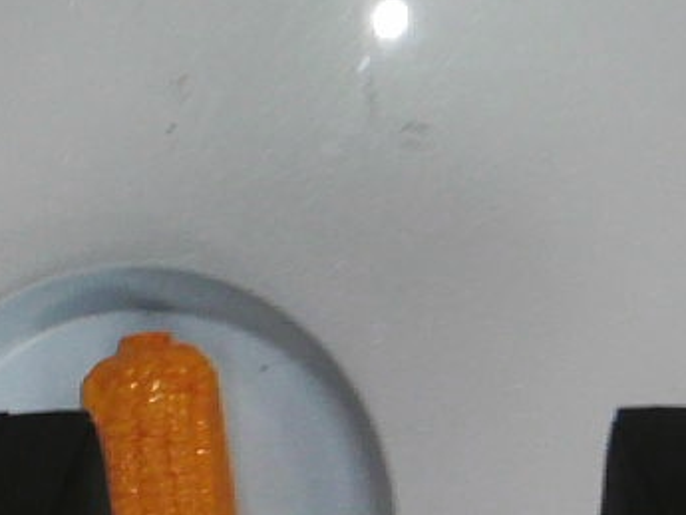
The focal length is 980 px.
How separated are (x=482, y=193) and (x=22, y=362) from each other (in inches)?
6.78

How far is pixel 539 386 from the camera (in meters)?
0.338

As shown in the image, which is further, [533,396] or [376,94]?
[376,94]

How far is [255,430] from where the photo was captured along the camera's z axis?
1.100ft

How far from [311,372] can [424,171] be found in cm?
8.4

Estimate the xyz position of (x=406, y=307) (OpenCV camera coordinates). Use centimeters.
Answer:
(2.2, 1.7, 34.5)

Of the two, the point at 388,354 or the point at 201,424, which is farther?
the point at 388,354

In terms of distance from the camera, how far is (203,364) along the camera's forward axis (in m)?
0.305

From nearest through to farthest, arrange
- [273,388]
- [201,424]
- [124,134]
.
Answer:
[201,424]
[273,388]
[124,134]

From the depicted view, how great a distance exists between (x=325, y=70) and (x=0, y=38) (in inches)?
4.90

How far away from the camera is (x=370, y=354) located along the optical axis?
341 millimetres

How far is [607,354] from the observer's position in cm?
34.0

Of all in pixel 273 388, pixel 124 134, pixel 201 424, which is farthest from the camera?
pixel 124 134

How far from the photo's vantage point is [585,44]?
365 mm

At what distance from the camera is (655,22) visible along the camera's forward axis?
0.367m

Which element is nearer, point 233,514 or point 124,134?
point 233,514

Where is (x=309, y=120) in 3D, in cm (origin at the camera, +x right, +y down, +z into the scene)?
(-1.3, -5.1, 36.1)

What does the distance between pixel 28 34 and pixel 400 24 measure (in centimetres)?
14.2

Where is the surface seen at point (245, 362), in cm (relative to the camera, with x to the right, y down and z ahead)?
(-3.4, 3.6, 33.9)

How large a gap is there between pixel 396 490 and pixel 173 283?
10.2 centimetres

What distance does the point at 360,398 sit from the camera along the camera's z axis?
0.326 meters

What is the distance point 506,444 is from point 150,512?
12.0 centimetres

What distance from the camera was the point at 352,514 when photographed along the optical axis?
1.079ft
